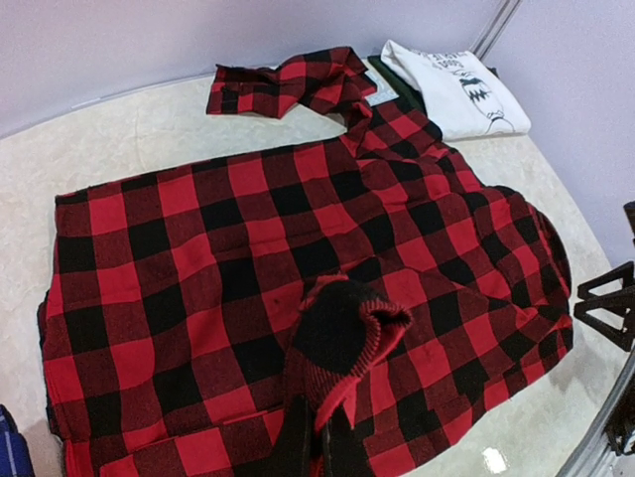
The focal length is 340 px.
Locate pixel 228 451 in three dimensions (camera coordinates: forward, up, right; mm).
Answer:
(234, -181, -72)

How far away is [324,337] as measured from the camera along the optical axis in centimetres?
9.3

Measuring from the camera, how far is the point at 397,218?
1.262 feet

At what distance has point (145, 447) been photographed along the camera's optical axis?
21.0 cm

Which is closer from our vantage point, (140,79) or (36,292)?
(36,292)

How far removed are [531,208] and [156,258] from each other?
492 mm

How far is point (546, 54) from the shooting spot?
0.52 metres

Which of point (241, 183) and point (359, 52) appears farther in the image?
point (359, 52)

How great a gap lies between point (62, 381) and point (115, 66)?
38.3 centimetres

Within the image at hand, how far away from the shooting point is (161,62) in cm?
39.3

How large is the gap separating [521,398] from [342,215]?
0.31 m

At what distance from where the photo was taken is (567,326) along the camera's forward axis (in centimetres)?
35.8

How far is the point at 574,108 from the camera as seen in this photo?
50.8cm

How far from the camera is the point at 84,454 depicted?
0.645 feet

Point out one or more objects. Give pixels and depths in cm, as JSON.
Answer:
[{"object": "shirt", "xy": [342, 333], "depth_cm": 8.9}]

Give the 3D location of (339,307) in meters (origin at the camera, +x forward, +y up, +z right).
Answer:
(0.093, -0.021, 0.007)

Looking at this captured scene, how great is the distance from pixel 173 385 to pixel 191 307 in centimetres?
6.9

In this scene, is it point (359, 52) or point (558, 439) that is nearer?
point (558, 439)
